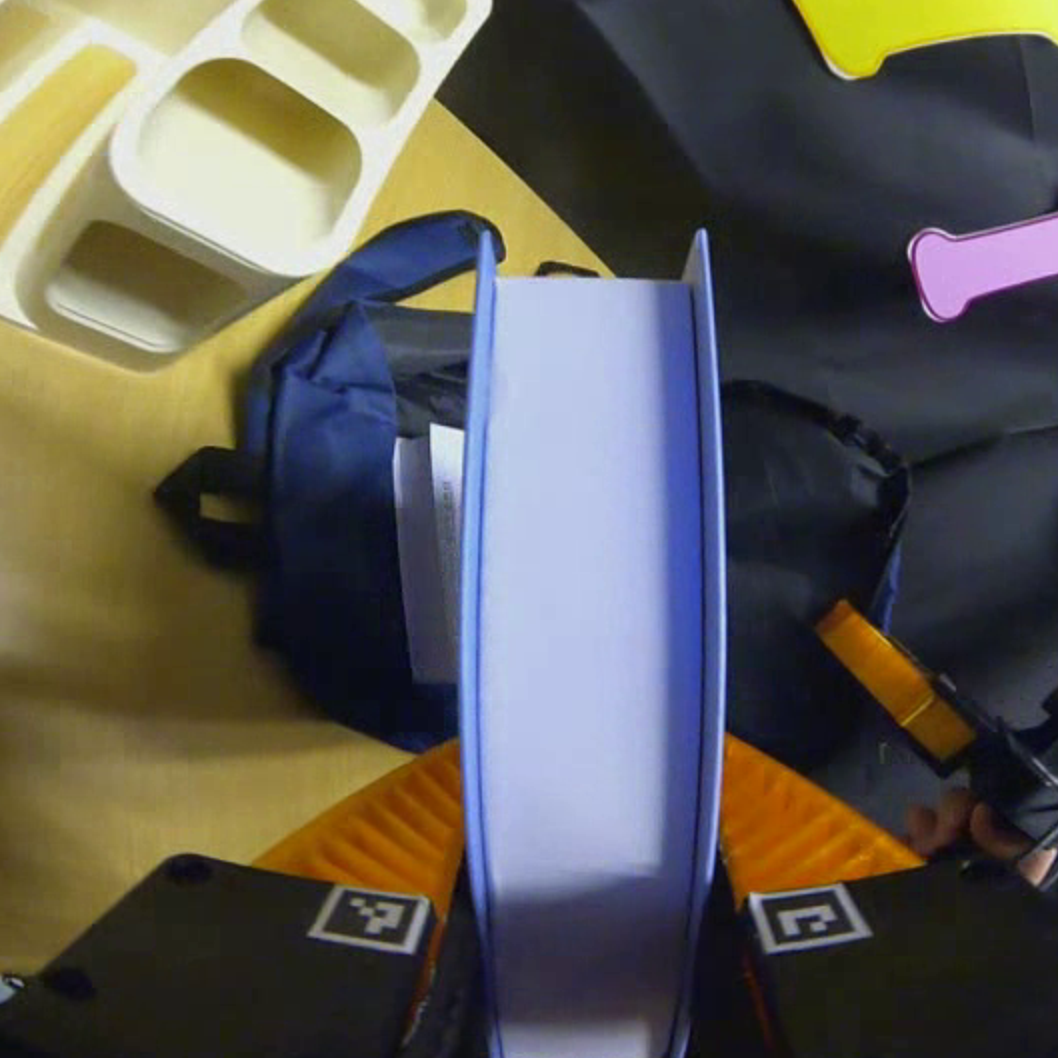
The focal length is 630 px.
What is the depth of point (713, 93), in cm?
46.2
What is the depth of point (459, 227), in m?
0.486
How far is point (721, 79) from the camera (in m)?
0.446
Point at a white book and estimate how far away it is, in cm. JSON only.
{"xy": [591, 677], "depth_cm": 9.3}
